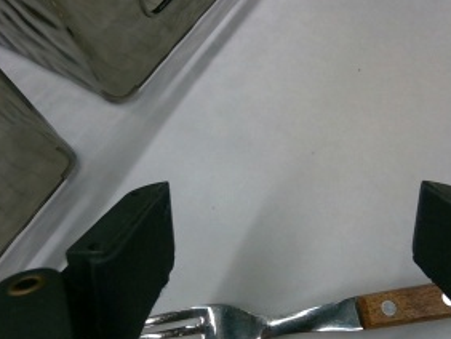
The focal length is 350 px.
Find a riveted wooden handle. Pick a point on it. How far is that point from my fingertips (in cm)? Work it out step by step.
Where the fingertips would meet: at (296, 200), depth ≈ 11.4 cm
Riveted wooden handle: at (415, 304), depth ≈ 14.0 cm
Ahead = object depth − fingertip depth = 14.0 − 11.4 = 2.6 cm
Right of the fingertips ≈ 5.0 cm
Down from the fingertips ≈ 4.4 cm
Total distance = √(ahead² + right² + down²) = √(2.6² + 5.0² + 4.4²) = 7.1 cm
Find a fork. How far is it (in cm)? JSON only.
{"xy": [202, 336], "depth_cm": 14.0}
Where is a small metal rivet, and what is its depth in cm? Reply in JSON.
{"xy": [387, 307], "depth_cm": 13.9}
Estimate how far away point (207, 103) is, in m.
0.19
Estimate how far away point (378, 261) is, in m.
0.16
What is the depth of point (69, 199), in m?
0.16
